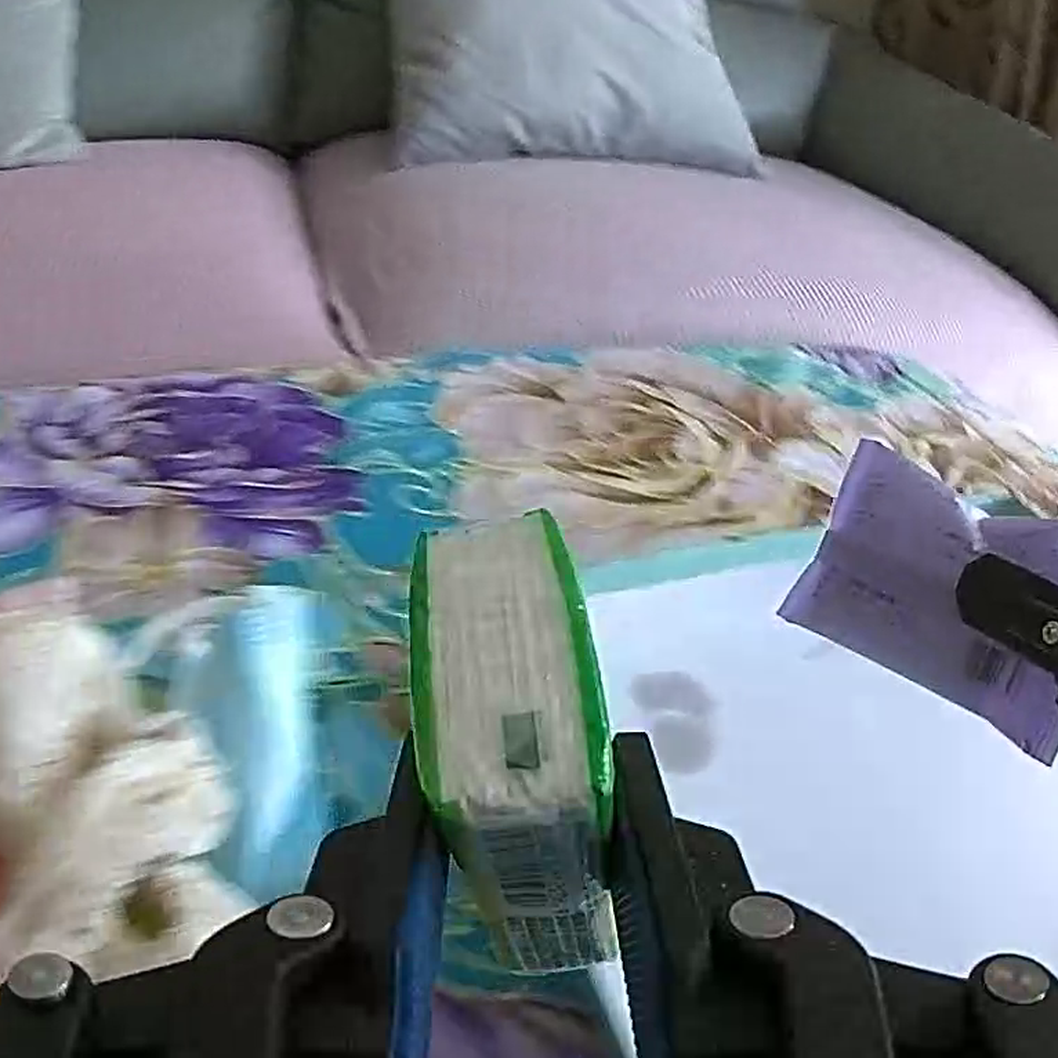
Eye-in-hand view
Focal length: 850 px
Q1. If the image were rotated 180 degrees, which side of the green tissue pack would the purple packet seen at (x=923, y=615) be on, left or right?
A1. left

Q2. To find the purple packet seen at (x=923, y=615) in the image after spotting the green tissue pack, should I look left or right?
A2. right

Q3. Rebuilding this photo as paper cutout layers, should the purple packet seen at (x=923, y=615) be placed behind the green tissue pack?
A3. yes

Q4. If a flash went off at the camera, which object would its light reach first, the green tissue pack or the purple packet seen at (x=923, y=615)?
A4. the green tissue pack

